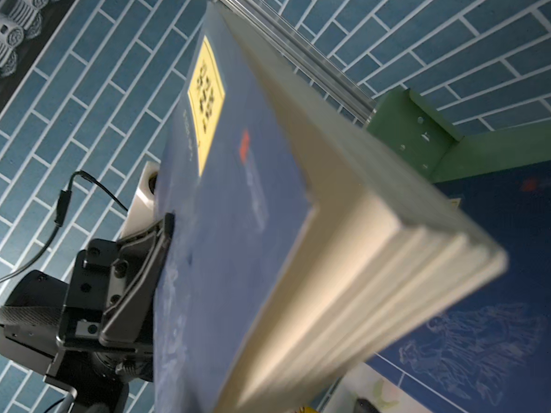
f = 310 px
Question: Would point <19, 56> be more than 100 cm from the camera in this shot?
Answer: Nope.

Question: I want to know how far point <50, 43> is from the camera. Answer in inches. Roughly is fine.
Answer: 22 in.

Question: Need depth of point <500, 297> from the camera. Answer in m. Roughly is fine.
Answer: 0.17 m.

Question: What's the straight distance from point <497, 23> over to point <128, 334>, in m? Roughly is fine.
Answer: 0.55 m.

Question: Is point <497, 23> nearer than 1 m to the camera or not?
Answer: Yep.

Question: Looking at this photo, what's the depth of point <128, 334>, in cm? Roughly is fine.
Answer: 15 cm.

